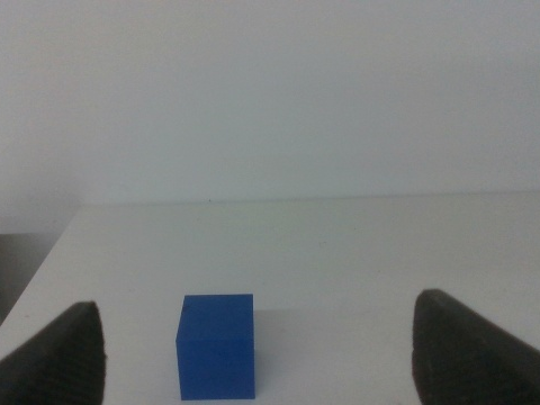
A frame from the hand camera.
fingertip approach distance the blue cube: 16.7 centimetres.
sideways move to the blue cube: Left 2.1 centimetres.
